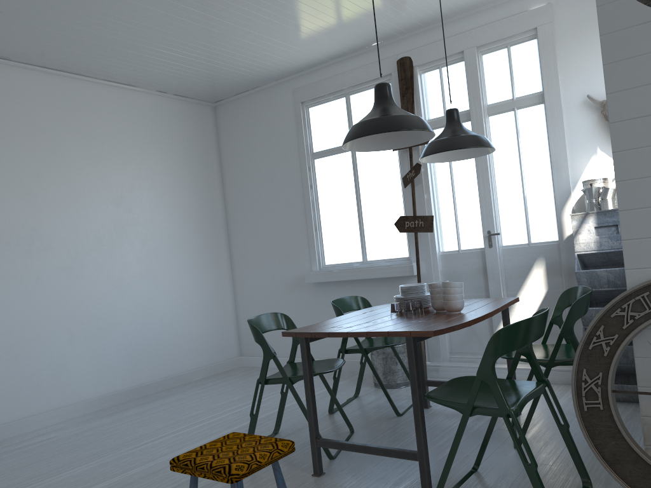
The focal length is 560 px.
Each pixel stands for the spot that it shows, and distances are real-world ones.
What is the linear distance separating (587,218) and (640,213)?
1801 millimetres

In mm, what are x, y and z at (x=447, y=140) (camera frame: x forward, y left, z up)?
(4629, -1005, 932)

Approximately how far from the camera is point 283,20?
17.6ft

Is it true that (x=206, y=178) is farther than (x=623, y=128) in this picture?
Yes

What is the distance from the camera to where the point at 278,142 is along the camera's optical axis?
23.6 feet

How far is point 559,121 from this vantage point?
5.17 metres

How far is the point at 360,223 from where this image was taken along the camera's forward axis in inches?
260

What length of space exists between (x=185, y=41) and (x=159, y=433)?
12.3ft

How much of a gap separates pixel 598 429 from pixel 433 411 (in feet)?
6.64

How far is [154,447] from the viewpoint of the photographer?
4.56 m

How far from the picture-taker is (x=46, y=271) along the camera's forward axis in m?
5.77

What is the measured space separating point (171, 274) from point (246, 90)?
2600mm

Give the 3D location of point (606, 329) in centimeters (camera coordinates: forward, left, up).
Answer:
(283, -141, -38)

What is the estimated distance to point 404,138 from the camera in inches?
164

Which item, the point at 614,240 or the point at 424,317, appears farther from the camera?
the point at 614,240

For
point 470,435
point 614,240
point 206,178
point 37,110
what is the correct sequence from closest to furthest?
point 470,435
point 614,240
point 37,110
point 206,178

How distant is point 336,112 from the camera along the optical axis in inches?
265

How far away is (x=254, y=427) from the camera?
3981 mm

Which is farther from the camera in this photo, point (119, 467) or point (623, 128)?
point (119, 467)

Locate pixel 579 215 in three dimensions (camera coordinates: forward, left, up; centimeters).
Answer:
(453, -204, 31)

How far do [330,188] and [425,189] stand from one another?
4.28 ft

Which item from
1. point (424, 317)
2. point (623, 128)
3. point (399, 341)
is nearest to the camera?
point (623, 128)

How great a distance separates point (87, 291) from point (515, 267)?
449 cm
